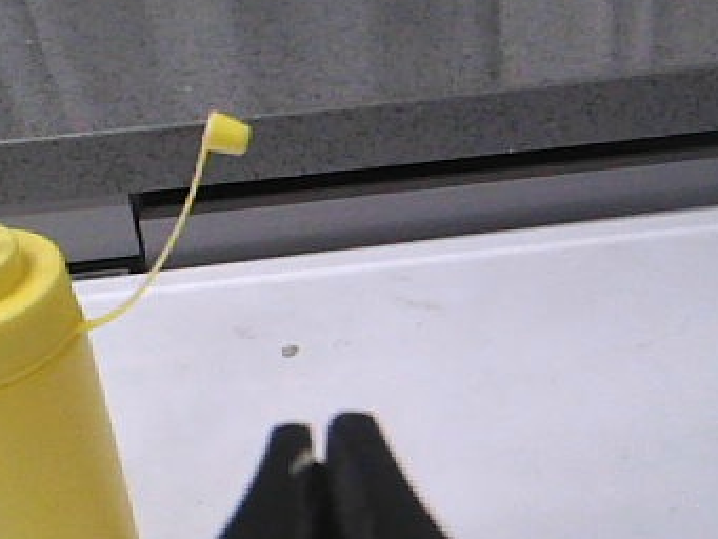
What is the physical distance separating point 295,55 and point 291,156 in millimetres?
90

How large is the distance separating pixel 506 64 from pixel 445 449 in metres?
0.237

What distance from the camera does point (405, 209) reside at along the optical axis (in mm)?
612

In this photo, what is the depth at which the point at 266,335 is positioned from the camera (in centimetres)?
55.1

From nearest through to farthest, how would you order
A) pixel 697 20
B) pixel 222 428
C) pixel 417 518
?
pixel 417 518
pixel 222 428
pixel 697 20

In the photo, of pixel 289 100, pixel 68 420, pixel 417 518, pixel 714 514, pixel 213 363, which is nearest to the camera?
pixel 417 518

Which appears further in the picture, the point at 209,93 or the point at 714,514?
the point at 209,93

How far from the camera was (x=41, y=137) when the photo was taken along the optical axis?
554 millimetres

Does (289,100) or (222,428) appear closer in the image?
(222,428)

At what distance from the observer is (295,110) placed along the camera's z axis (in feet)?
1.841

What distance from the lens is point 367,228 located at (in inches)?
24.29

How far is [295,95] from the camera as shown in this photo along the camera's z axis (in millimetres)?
578

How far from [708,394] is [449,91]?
0.205m

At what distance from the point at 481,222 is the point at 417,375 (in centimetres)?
14.0

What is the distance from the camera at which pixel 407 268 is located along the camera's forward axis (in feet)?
1.949

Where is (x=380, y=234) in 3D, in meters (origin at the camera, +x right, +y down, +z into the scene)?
(0.013, -0.021, 0.620)

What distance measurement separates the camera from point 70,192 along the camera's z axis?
570 mm

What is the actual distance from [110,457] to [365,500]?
0.875 ft

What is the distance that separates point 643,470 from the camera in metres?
0.451

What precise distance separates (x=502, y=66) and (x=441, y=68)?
3.5 cm

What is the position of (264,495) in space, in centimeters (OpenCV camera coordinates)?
(-0.9, 2.1, 9.6)

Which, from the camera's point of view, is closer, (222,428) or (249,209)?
(222,428)

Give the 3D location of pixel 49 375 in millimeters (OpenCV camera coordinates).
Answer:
(-91, 31, 305)
